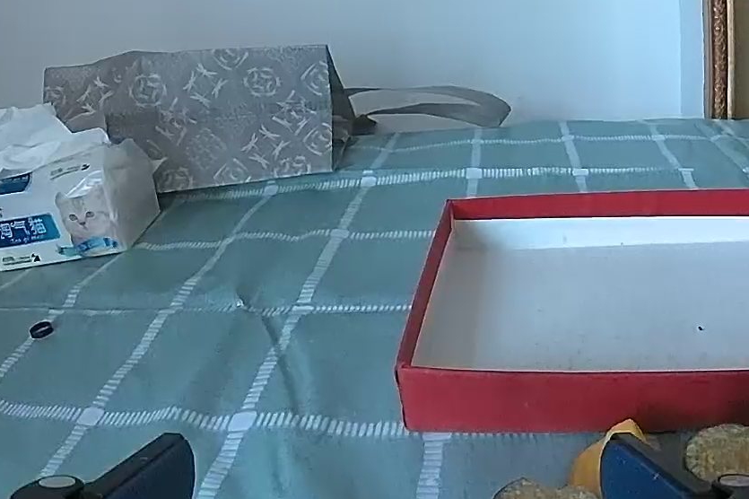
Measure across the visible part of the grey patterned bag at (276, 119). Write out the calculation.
Actual size ~ 11.6 cm
Edges: (274, 46), (278, 176)
Size in the image = sqrt((278 - 274)**2 + (176 - 46)**2) = 130 px
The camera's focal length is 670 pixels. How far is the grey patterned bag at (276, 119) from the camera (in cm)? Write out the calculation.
Distance from the camera = focal length * actual size / size in the image = 670 * 11.6 / 130 = 59.8 cm
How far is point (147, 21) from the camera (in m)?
0.84
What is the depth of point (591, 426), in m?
0.26
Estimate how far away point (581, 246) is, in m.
0.41
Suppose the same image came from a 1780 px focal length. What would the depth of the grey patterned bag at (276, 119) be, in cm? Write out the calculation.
Distance from the camera = focal length * actual size / size in the image = 1780 * 11.6 / 130 = 158.8 cm
